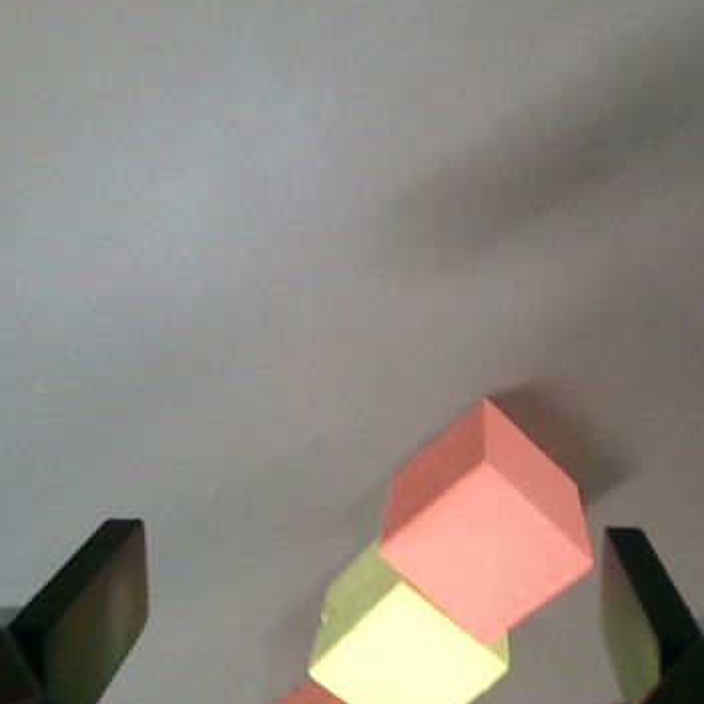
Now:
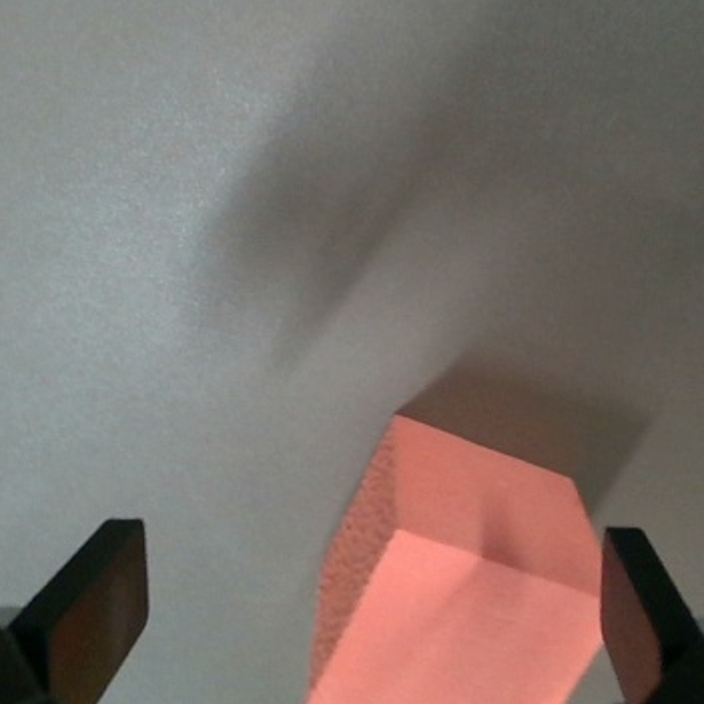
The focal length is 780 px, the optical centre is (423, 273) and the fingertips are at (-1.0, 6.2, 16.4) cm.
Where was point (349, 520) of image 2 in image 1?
[431, 451]
